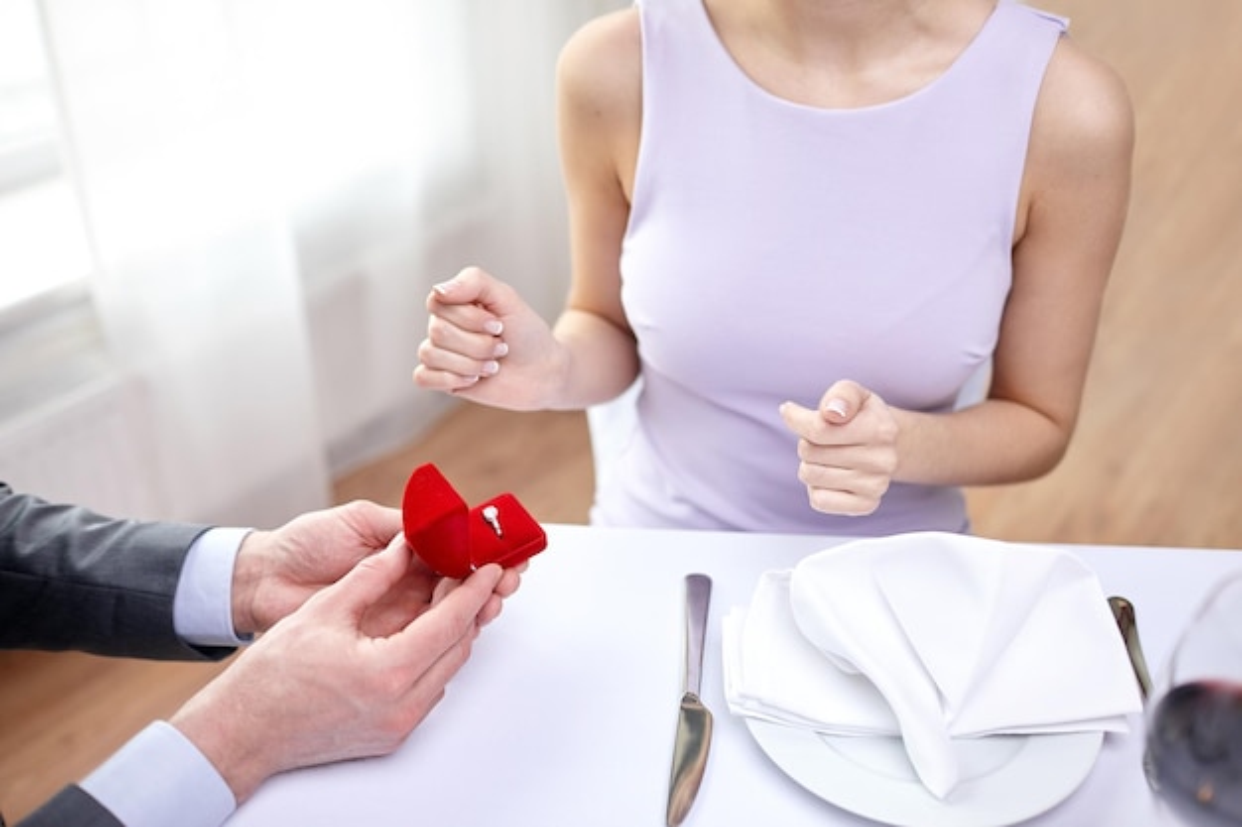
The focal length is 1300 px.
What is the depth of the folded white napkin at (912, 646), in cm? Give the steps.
Endpoints: (723, 670), (1132, 670)
Physical span: about 26.6 cm
Span in pixels = 1132 - 723 = 409 px
Depth = focal length * physical span / span in pixels = 1300 * 26.6 / 409 = 84.5 cm
